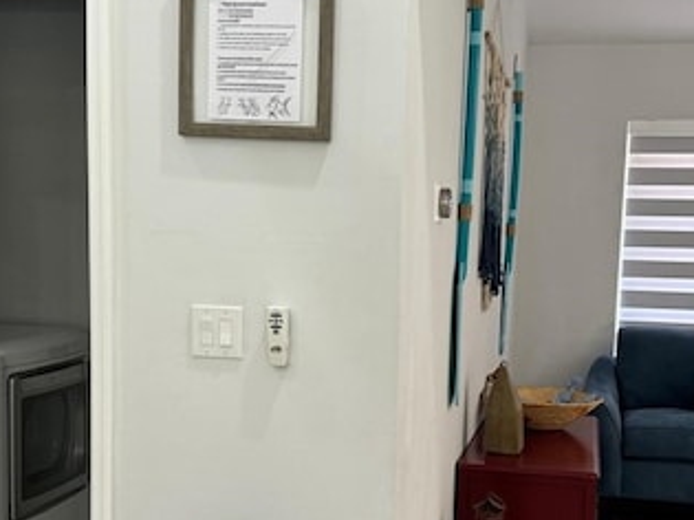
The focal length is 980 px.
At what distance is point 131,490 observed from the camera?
230cm

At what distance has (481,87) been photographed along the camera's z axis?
3.21m

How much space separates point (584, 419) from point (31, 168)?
254 cm

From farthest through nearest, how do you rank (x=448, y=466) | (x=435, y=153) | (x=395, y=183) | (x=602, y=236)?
(x=602, y=236) → (x=448, y=466) → (x=435, y=153) → (x=395, y=183)

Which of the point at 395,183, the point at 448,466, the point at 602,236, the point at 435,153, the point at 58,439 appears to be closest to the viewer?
the point at 395,183

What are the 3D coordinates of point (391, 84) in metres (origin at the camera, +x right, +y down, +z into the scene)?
(0.10, -0.37, 2.12)

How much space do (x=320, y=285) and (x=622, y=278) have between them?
12.5 ft

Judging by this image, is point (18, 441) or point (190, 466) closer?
point (190, 466)

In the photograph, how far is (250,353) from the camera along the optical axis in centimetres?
222

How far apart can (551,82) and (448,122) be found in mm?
3105

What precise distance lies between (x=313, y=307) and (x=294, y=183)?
0.27 meters

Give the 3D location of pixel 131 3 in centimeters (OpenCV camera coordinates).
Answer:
(-47, -56, 224)

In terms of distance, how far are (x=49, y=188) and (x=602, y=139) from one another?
3068 mm

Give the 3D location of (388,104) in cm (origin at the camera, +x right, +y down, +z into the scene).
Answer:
(9, -33, 212)

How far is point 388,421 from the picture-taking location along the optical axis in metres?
2.15

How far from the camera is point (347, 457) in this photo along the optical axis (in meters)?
2.17

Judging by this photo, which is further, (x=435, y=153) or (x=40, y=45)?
(x=40, y=45)

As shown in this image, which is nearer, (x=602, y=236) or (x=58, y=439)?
(x=58, y=439)

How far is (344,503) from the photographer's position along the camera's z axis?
2175 mm

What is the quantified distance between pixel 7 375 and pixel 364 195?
1.75 metres

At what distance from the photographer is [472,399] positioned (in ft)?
12.2

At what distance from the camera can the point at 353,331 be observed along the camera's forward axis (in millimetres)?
2154

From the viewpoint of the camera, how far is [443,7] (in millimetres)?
2599
